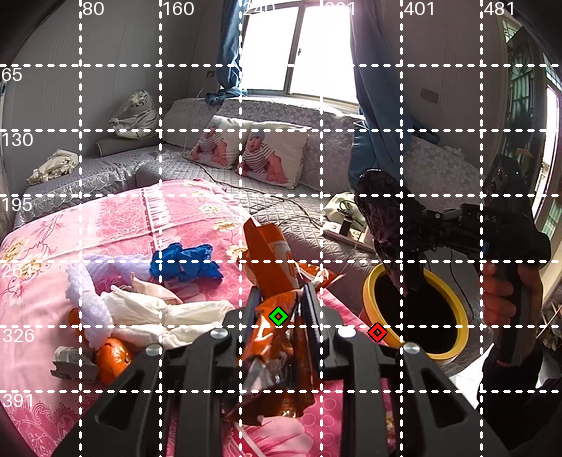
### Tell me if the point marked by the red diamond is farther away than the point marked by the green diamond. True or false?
True.

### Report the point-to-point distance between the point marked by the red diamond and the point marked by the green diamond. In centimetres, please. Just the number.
30.0

